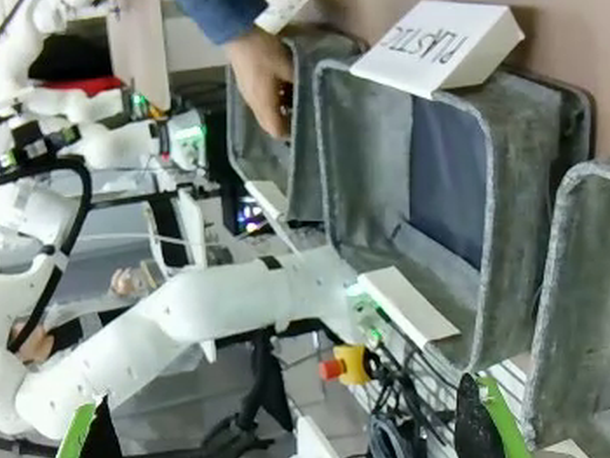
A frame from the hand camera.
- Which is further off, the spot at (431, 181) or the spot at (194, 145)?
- the spot at (194, 145)
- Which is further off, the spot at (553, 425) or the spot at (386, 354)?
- the spot at (386, 354)
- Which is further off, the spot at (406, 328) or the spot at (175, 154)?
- the spot at (175, 154)
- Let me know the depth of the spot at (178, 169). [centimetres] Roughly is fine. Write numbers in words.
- two hundred fourteen centimetres
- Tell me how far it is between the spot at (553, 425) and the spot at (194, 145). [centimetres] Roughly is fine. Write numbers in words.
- one hundred seventy-three centimetres
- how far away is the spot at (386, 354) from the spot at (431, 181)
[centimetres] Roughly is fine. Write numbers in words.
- forty-seven centimetres
